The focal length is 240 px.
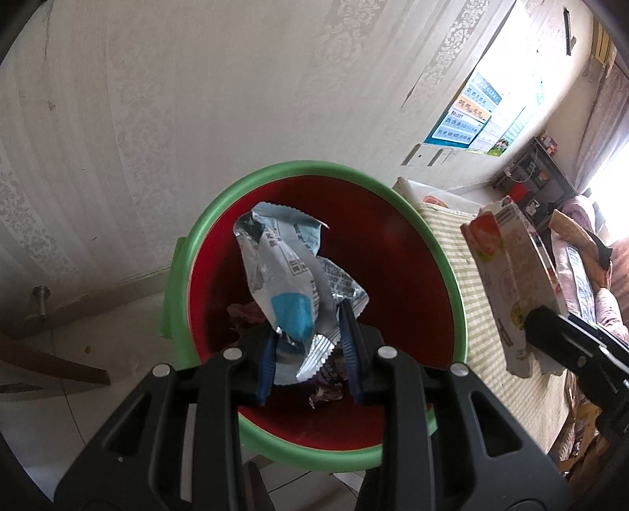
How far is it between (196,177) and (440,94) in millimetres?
568

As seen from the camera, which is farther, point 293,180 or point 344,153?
point 344,153

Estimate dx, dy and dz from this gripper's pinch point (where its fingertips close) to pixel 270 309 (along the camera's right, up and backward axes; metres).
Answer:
(-0.017, 0.009, 0.034)

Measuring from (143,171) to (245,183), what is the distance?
0.722 ft

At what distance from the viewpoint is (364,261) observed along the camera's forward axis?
296 mm

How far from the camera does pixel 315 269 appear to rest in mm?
109

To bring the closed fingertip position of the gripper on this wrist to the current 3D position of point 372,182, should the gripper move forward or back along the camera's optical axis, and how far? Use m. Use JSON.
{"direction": "forward", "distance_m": 0.099}

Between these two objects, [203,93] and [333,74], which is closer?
[203,93]

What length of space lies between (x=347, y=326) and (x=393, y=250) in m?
0.184

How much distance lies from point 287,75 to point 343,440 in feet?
1.292

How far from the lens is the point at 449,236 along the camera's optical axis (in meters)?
0.289

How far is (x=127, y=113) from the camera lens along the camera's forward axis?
0.190m

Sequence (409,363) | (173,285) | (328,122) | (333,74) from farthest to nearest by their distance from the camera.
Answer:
(328,122) > (333,74) > (173,285) > (409,363)

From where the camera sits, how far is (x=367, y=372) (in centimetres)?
7.1

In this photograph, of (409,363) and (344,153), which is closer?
(409,363)

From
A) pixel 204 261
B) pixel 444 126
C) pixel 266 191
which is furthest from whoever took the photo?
pixel 444 126

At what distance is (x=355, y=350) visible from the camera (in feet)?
0.266

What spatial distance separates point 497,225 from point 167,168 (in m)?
0.380

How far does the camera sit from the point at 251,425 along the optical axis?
3.71 inches

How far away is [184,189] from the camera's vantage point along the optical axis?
0.351 m

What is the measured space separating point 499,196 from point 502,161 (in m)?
0.589

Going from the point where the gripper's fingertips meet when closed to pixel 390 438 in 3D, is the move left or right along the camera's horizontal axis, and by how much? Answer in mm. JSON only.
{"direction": "right", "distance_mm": 19}

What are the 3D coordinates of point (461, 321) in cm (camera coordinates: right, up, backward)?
(13.7, -6.9, -18.5)

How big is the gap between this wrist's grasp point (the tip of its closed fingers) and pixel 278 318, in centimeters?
3.9

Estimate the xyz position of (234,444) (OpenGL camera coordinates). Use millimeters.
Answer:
(-19, -49, -43)

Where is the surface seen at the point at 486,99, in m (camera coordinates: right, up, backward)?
(0.577, 0.489, -0.533)

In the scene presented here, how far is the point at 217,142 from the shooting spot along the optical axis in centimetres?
31.3
